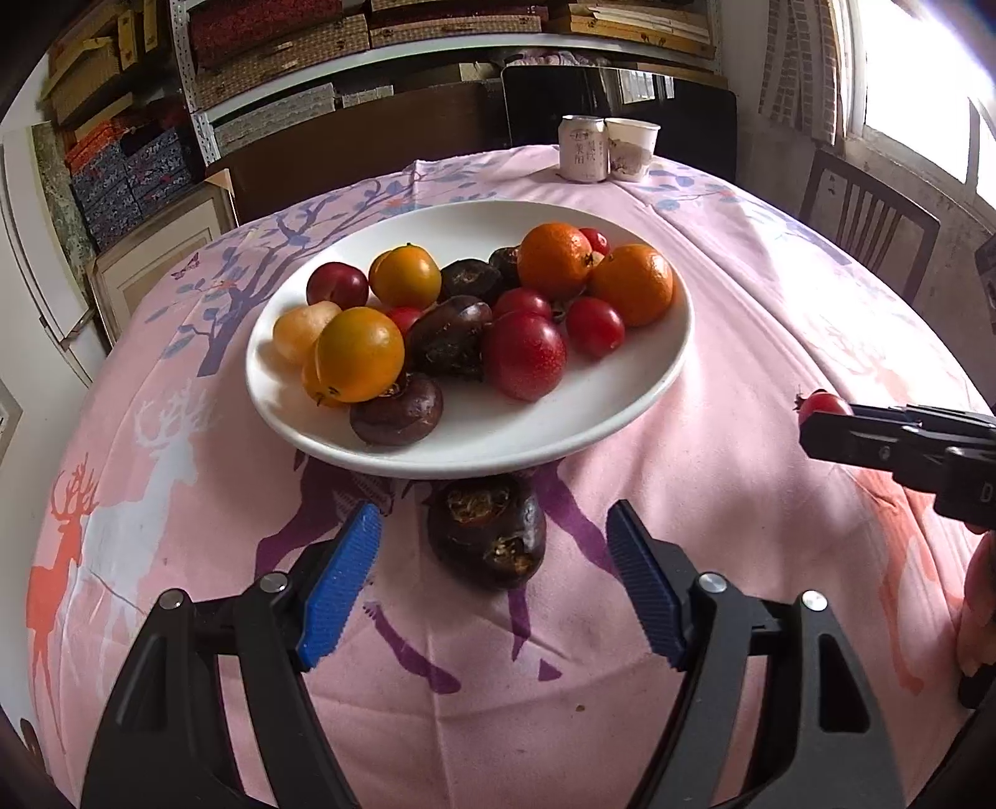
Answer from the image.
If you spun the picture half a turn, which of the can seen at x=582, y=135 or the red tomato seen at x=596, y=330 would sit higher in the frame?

the red tomato

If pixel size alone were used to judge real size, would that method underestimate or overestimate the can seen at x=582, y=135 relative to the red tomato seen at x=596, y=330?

underestimate

